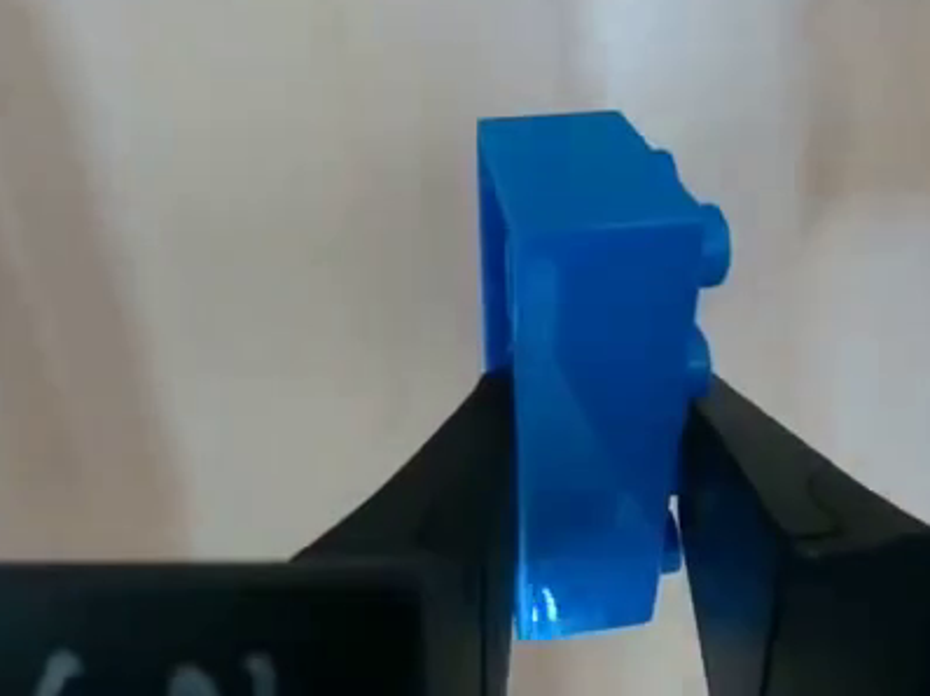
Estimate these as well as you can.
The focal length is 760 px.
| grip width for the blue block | 22 mm |
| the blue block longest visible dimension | 66 mm |
